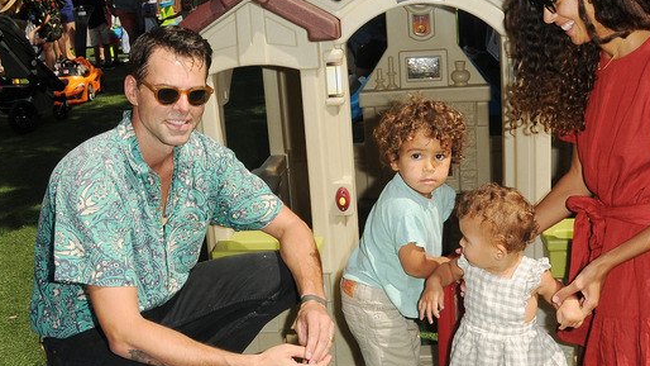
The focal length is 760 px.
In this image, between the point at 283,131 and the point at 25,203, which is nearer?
the point at 283,131

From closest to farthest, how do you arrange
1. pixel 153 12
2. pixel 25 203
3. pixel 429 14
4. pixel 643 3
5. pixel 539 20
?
pixel 643 3
pixel 539 20
pixel 429 14
pixel 25 203
pixel 153 12

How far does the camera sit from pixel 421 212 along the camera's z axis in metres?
2.61

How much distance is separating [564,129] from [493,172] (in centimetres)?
250

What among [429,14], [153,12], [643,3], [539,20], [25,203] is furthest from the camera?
[153,12]

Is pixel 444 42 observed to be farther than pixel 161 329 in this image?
Yes

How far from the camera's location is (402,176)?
2650 mm

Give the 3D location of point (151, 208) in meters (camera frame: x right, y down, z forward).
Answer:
(-0.54, 0.08, 2.43)

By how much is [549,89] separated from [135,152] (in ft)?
4.35

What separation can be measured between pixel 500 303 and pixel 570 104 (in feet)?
2.23

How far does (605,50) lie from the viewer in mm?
2174

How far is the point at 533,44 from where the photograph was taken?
8.09 ft

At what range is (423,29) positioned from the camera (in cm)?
472

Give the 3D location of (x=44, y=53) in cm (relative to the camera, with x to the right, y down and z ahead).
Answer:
(-437, -202, 1216)

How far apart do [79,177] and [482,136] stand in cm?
317

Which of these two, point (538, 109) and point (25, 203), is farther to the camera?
point (25, 203)

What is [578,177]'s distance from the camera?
2525 mm

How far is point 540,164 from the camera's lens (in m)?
3.00

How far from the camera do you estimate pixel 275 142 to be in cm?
481

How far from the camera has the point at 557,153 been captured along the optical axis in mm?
3923

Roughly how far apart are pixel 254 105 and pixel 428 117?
26.0 ft

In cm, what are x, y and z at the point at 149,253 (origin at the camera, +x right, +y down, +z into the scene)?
(-54, 22, 242)

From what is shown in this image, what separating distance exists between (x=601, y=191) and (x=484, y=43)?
7085 mm
